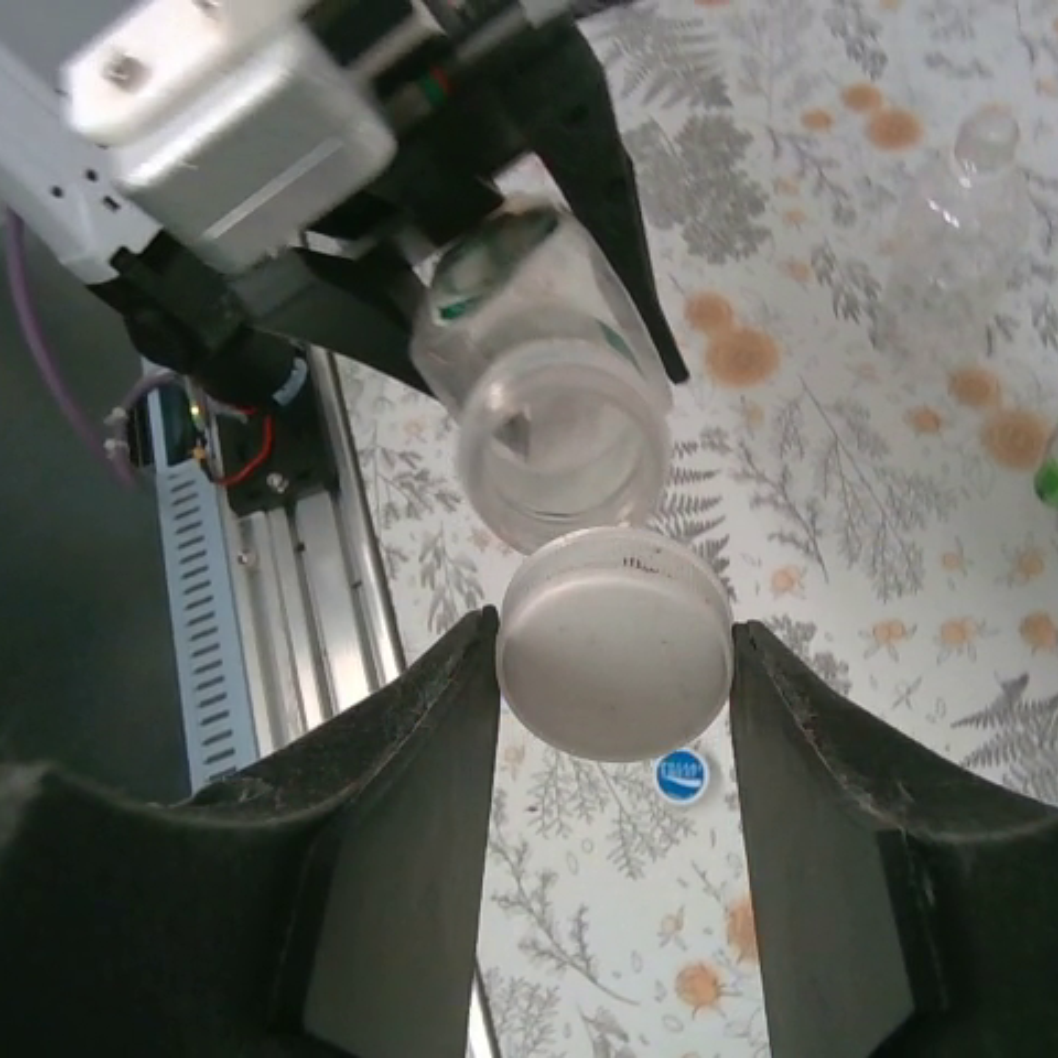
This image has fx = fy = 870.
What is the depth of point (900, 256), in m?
0.572
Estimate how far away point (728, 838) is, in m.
0.437
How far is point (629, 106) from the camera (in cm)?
66.5
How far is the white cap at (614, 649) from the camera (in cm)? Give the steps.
True size ≈ 4.0 cm
Opposite edges: (614, 527), (614, 761)
Size in pixels = 761 - 527 = 234 px
Distance = focal length * true size / size in pixels = 870 * 4.0 / 234 = 14.9 cm
